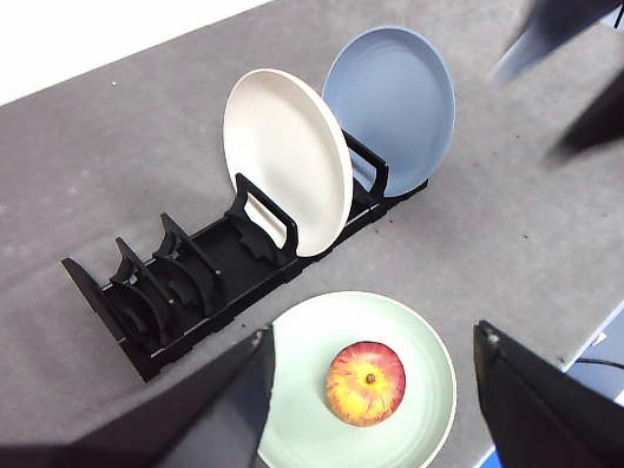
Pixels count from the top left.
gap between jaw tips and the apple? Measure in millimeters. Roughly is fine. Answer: 350 mm
